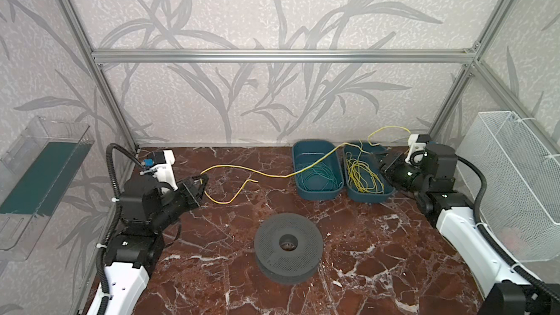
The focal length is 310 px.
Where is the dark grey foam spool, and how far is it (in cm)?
(294, 254), 87.3 cm
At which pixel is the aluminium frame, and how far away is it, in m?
(123, 122), 1.157 m
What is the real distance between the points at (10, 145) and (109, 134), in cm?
44.7
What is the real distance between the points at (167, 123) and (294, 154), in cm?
50.6
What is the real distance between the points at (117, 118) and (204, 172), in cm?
58.7
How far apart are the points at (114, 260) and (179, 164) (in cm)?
69.9
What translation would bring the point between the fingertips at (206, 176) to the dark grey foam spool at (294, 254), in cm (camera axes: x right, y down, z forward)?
22.3, 22.1, 13.1
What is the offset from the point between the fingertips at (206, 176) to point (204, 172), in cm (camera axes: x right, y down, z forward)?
-0.4, -1.1, -0.4
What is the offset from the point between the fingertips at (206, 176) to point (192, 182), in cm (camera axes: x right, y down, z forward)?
-1.2, 1.1, -9.1
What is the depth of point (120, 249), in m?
0.527
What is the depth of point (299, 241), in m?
0.904
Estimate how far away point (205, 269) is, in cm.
91.3
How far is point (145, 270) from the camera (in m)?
0.521
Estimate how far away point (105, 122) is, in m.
1.090
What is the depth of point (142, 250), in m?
0.527
